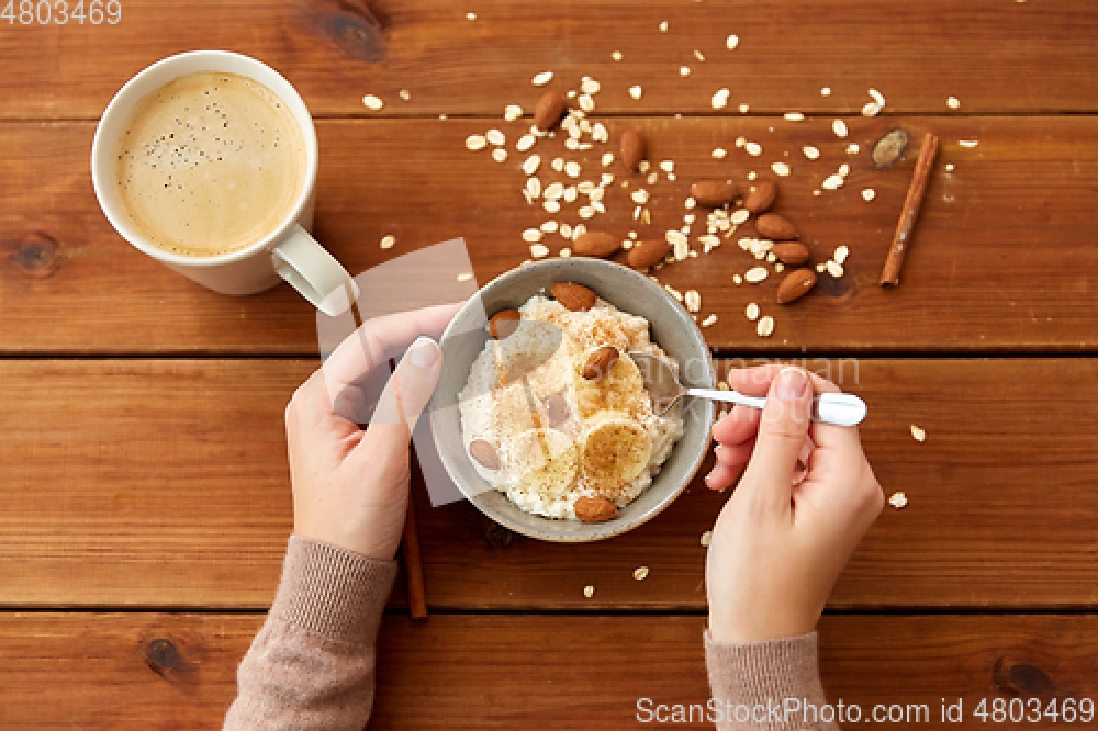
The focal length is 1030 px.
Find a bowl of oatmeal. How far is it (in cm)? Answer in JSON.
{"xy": [569, 400], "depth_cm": 50.3}
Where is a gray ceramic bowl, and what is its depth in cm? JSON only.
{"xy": [620, 297], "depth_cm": 52.2}
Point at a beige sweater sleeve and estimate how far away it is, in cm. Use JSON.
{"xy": [315, 644], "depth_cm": 51.0}
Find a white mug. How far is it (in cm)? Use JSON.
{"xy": [258, 255], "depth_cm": 49.5}
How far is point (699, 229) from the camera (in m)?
0.574
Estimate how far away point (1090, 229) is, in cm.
58.0
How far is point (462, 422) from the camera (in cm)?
51.6
